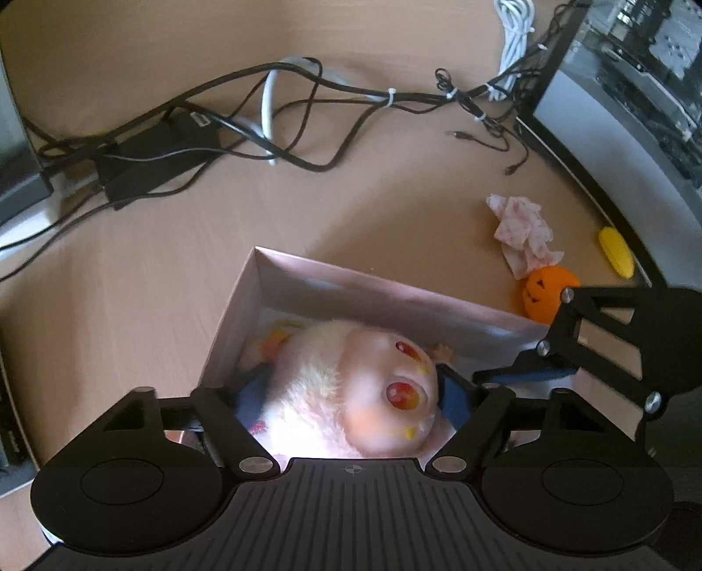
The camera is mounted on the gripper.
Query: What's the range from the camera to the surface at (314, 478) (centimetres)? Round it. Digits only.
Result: 6
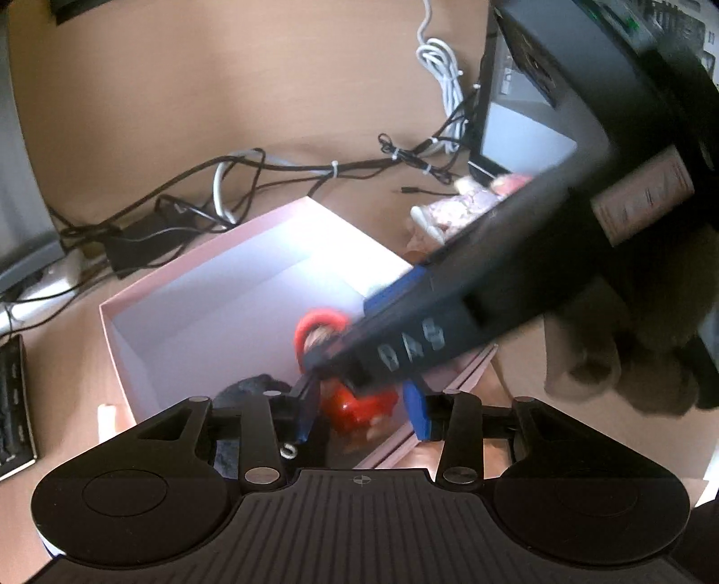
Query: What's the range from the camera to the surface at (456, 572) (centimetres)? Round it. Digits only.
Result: 3
